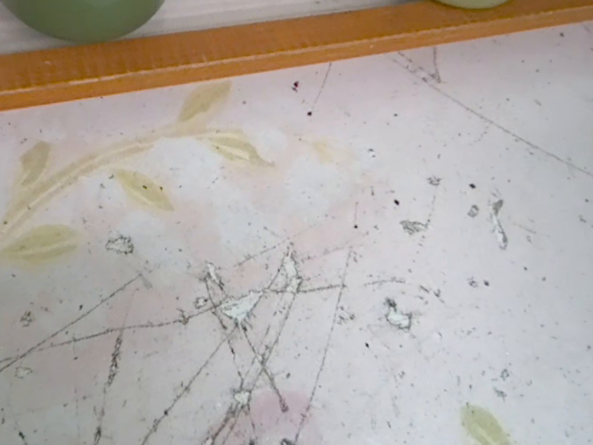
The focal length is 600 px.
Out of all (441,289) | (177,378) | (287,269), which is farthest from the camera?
(441,289)

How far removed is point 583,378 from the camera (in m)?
0.27

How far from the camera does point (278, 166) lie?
0.827 ft

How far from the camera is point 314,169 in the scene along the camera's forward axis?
25.8 centimetres

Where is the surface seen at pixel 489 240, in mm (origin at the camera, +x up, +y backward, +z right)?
(-6, -276, 79)

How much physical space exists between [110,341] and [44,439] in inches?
1.42

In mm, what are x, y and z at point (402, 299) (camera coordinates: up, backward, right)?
(-28, -252, 39)

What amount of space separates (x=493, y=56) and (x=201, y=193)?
16.7cm

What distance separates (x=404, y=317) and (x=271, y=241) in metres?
0.06

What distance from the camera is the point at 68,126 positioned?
0.23 m

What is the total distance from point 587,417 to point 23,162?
23.9 centimetres

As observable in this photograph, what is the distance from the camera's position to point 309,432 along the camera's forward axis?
222mm

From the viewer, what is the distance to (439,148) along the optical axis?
0.931ft

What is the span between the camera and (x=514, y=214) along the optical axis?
0.28 metres

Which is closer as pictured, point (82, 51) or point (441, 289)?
point (82, 51)

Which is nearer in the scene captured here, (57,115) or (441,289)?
(57,115)

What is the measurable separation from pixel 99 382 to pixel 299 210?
10.0 centimetres

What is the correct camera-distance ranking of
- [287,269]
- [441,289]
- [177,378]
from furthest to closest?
[441,289], [287,269], [177,378]

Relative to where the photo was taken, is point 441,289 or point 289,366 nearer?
point 289,366

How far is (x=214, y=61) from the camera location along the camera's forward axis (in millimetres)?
229

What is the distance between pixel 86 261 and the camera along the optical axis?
0.692 feet

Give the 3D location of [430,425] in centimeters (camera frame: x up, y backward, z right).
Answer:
(-7.0, -23.9, 4.7)

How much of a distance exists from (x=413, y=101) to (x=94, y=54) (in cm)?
14.8
